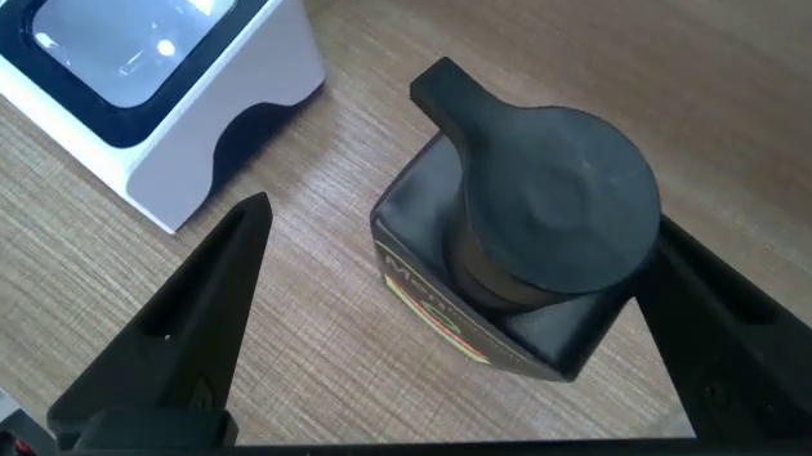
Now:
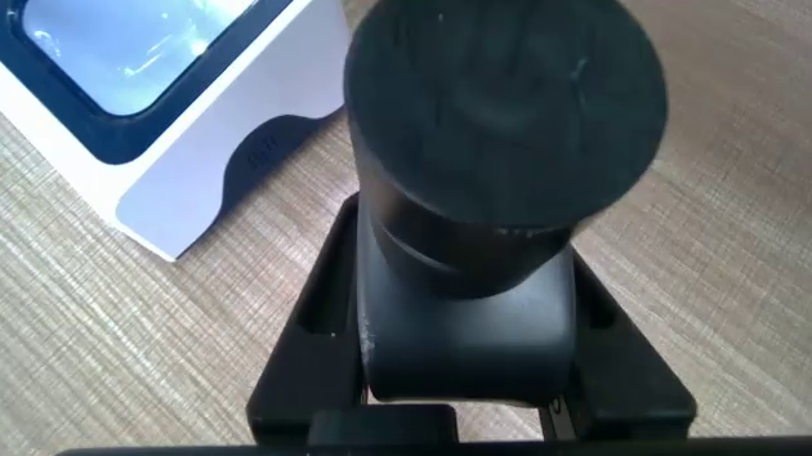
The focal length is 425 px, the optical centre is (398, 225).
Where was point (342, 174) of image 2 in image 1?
[314, 153]
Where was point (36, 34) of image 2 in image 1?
[47, 45]
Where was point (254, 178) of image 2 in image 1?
[239, 160]
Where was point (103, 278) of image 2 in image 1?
[112, 254]
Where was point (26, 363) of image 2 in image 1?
[51, 329]
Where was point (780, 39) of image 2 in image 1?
[683, 19]
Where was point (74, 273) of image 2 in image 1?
[85, 251]
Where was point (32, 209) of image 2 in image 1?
[43, 198]
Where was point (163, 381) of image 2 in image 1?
hidden
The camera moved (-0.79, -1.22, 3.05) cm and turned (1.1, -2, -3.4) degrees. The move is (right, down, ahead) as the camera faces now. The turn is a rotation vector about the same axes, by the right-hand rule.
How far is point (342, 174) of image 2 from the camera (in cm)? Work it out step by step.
In image 1: (314, 153)
Lens distortion: small
Corrected for the turn = (314, 153) rotated by (-1.1, 2, 3.4) degrees = (334, 157)
Parallax in y = 157 - 174 = -17 px
Pixels from centre = 157 - 225 = -68 px
Depth = (focal length · move down - pixels from centre · move ahead) / parallax = (425 · (-1.22) - (-68) · 3.05) / (-17) = (-518.5 - (-207.4)) / (-17) = -311.1 / (-17) = 18.3 cm
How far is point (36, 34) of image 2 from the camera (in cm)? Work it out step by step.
In image 1: (47, 45)
Lens distortion: small
Corrected for the turn = (47, 45) rotated by (-1.1, 2, 3.4) degrees = (84, 40)
Parallax in x = 84 - 36 = 48 px
Pixels from centre = 84 - 398 = -314 px
Depth = (focal length · move right - pixels from centre · move ahead) / parallax = (425 · (-0.79) - (-314) · 3.05) / 48 = (-335.75 - (-957.7)) / 48 = 621.95 / 48 = 13.0 cm
